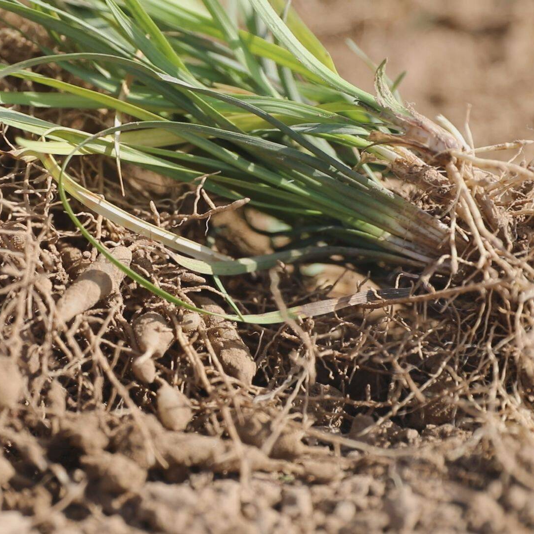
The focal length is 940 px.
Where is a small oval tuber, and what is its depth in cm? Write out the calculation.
Pixel: (228, 344)
Edge pixels: (202, 297), (250, 383)
Span in the image = √((250 − 202)² + (383 − 297)²) = 98 px
True span ≈ 2.1 cm
Depth = focal length × true span ÷ span in the image = 940 × 2.1 ÷ 98 = 20.1 cm
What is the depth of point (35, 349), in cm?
18.5
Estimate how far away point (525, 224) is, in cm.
20.0
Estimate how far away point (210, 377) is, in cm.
19.9
